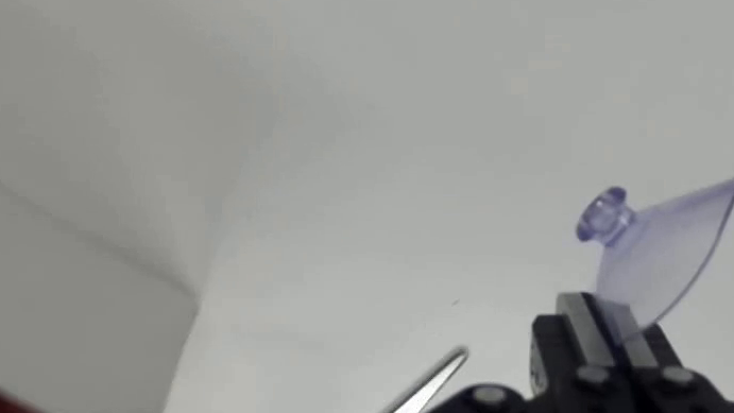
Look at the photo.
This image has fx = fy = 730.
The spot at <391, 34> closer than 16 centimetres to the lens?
No
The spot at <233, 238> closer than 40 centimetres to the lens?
Yes
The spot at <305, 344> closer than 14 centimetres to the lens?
No
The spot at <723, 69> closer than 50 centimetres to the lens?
Yes
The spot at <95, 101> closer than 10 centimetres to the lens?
No
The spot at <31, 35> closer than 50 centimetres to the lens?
Yes
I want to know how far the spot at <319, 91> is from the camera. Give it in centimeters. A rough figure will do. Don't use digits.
Twenty-six centimetres
